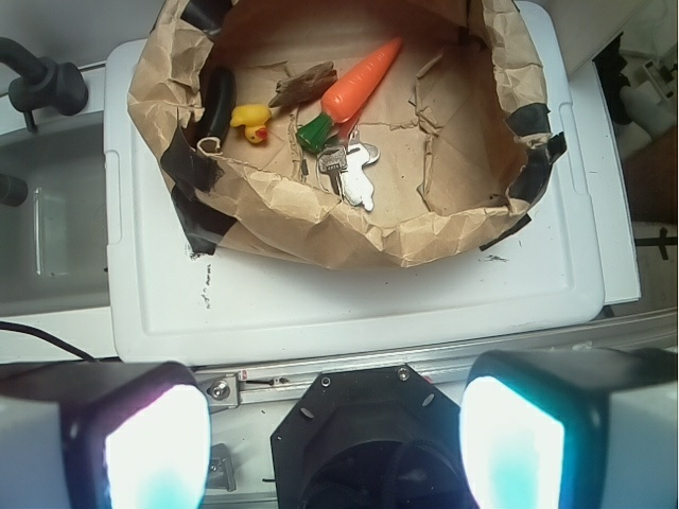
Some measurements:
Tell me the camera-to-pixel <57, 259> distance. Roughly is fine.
Around 309 millimeters.
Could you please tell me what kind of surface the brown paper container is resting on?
It is resting on a white, flat plastic surface with a raised rim.
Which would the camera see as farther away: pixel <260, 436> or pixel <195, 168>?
Pixel <260, 436>.
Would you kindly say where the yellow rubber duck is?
The yellow duck is inside the brown paper container, next to a long black object.
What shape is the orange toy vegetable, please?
Long and tapered, like a cone
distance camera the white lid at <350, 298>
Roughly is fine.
Around 283 millimeters.
